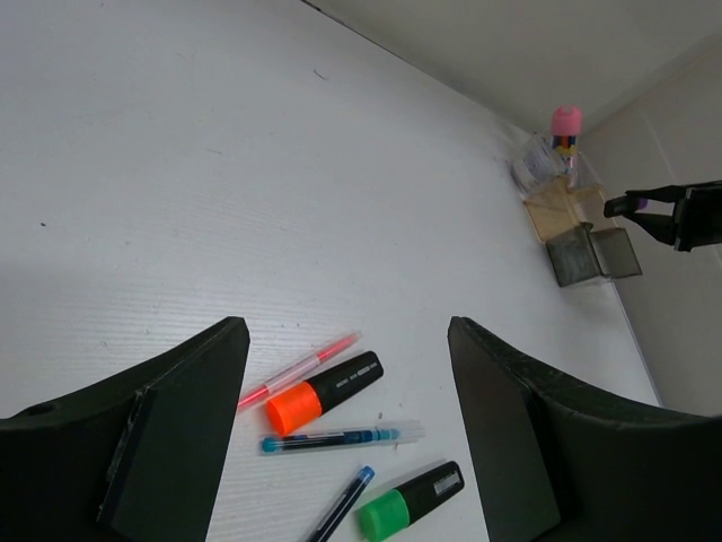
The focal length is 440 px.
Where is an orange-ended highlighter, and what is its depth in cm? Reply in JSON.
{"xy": [309, 400], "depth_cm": 29.6}
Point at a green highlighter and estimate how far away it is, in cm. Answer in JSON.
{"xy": [410, 501], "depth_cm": 31.4}
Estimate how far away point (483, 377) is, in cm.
11.3
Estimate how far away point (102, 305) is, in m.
0.259
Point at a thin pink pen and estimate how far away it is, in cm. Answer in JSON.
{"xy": [297, 372], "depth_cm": 31.3}
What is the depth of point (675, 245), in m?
0.552
